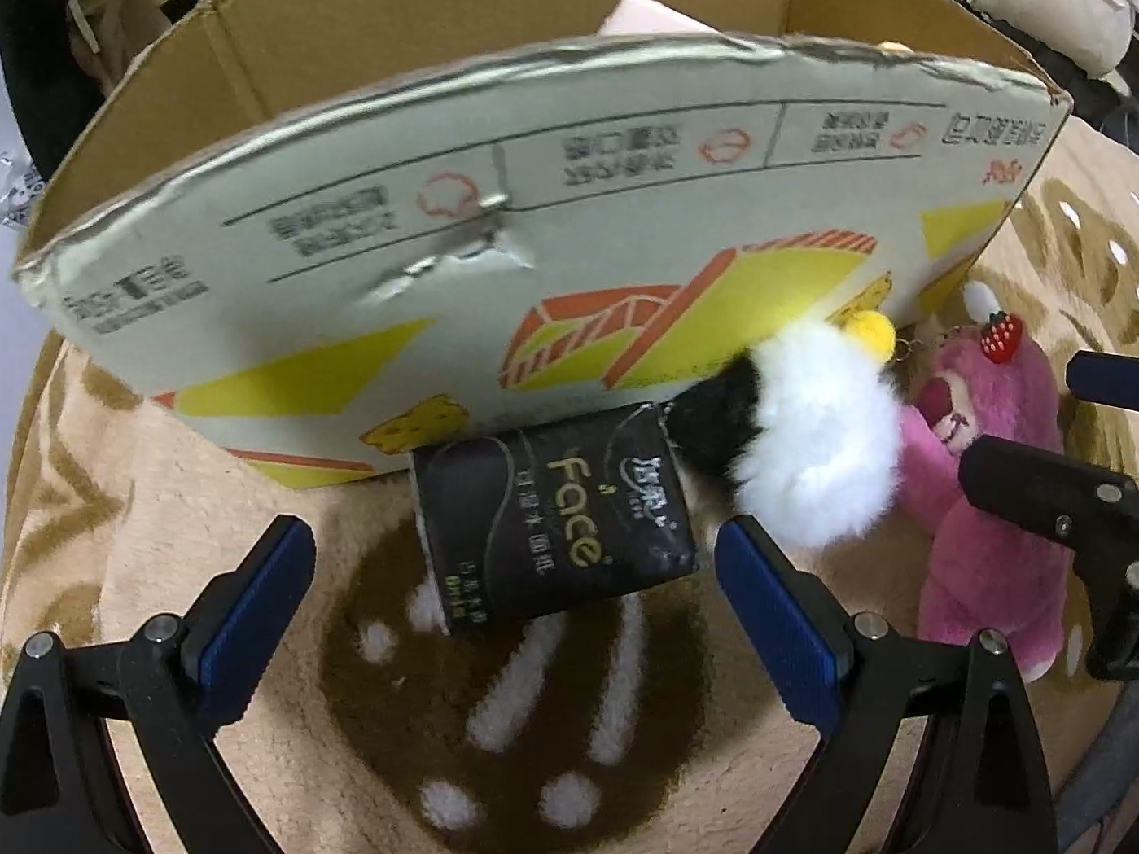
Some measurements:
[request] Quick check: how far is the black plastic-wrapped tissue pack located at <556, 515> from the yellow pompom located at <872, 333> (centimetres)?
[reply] Close to 9 centimetres.
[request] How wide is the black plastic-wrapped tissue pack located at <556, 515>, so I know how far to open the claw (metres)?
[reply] Looks like 0.04 metres.
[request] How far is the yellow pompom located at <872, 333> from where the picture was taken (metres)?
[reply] 0.11 metres.
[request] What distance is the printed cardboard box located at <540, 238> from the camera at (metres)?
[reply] 0.07 metres or so.
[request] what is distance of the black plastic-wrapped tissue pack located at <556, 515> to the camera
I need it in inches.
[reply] Estimated at 4 inches.
